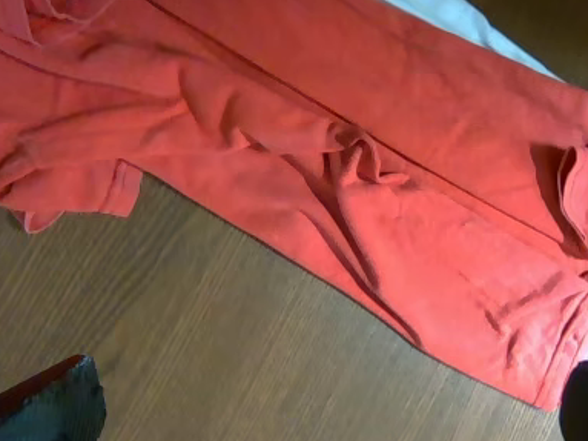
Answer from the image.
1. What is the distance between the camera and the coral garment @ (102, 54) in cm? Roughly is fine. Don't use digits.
twenty-seven centimetres
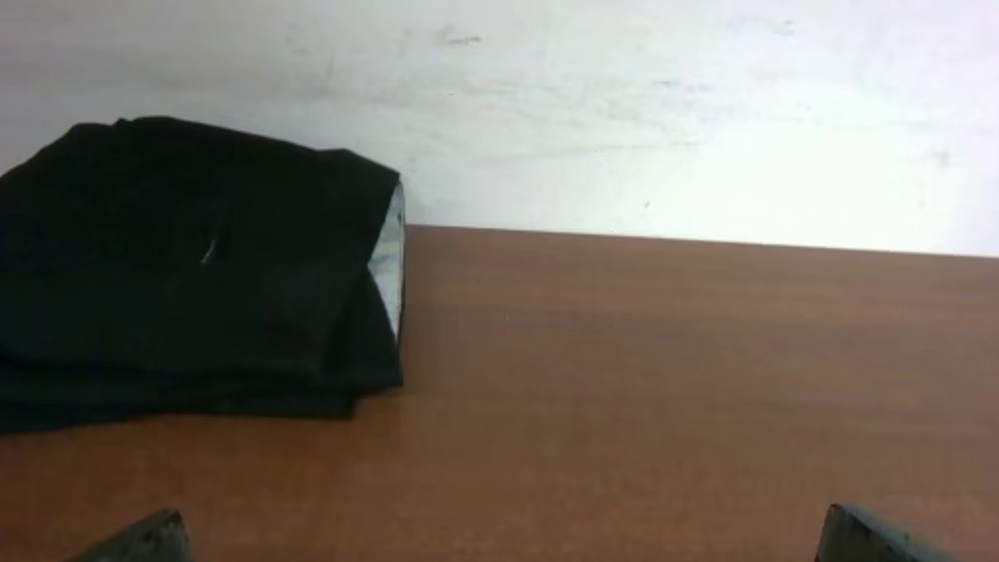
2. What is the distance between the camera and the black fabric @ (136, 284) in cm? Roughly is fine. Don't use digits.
thirty-nine centimetres
